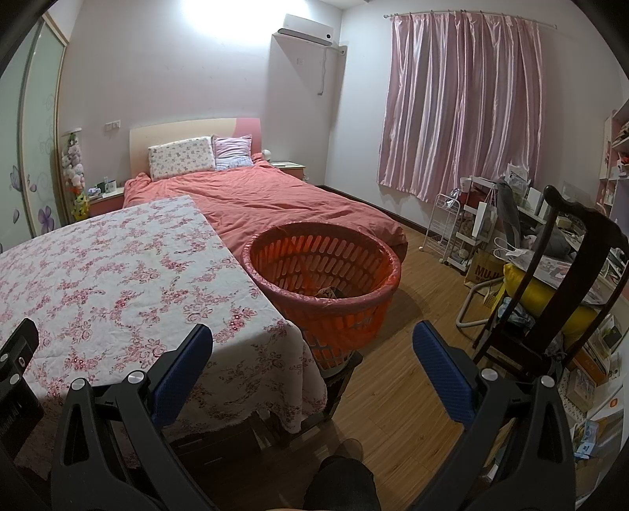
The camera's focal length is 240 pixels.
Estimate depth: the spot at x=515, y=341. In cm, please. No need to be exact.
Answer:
61
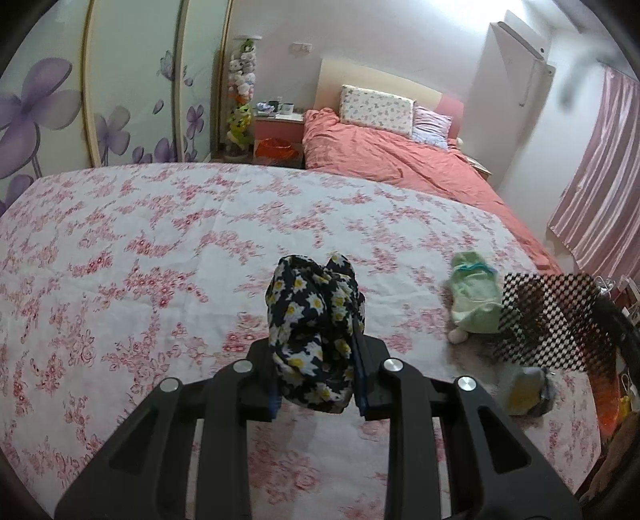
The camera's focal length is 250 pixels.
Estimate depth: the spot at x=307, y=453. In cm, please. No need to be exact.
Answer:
12
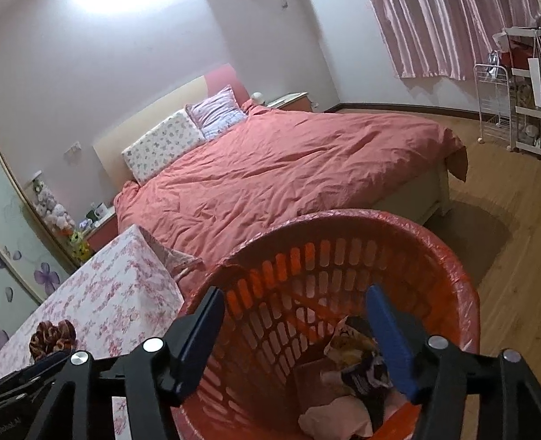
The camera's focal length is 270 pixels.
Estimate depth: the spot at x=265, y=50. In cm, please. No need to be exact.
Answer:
238
